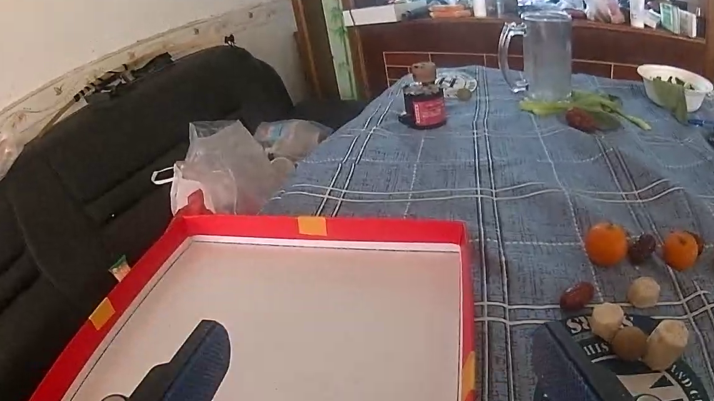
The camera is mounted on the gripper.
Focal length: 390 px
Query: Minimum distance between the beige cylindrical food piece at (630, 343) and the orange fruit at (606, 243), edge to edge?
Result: 0.072 m
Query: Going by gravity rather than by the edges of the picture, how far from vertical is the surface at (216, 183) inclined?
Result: 24°
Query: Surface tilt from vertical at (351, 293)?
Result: 87°
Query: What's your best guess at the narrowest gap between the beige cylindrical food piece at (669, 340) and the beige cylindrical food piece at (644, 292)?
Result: 0.036 m
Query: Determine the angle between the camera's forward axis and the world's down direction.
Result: 60°
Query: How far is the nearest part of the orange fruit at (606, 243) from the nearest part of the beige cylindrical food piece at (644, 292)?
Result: 0.028 m
